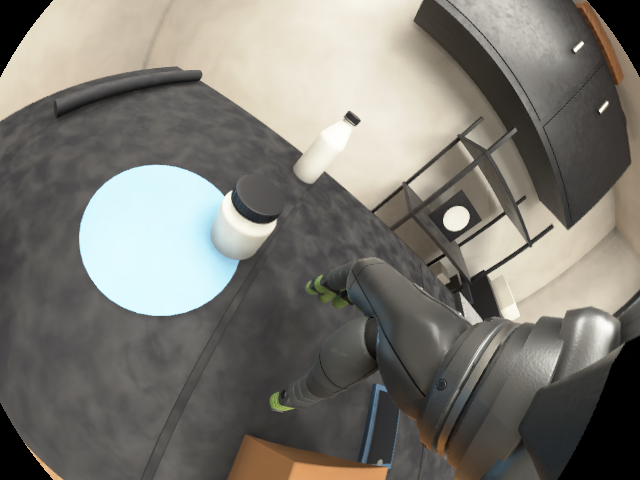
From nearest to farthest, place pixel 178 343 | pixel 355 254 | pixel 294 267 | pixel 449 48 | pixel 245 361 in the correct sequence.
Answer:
pixel 178 343 < pixel 245 361 < pixel 294 267 < pixel 355 254 < pixel 449 48

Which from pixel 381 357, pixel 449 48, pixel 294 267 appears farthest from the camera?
pixel 449 48

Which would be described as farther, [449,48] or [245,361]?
[449,48]

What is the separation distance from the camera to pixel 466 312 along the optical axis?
645 mm

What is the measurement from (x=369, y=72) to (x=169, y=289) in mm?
1548

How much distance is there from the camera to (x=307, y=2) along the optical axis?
82.4 cm

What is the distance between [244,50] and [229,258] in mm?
1756

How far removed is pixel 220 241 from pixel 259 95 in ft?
5.26

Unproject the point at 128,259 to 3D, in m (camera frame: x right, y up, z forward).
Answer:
(-0.203, -0.021, 0.165)

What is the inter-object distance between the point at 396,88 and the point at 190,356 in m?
1.60

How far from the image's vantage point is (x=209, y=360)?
17.4cm

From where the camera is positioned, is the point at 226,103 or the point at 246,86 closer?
the point at 226,103

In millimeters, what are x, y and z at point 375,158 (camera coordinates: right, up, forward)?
(406, 596, 1470)

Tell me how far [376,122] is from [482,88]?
2.677 feet

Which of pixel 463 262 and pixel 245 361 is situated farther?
pixel 463 262

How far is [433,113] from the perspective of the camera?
115.0 cm

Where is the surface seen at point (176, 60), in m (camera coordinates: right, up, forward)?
(-1.324, 1.657, 1.182)

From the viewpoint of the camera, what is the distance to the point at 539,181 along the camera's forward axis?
978 millimetres

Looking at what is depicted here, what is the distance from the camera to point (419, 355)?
62mm

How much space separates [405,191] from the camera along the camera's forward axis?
131.8 centimetres

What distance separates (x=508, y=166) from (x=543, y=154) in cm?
47.8

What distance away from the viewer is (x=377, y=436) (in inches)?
8.15

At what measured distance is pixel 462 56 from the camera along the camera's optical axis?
0.74 metres
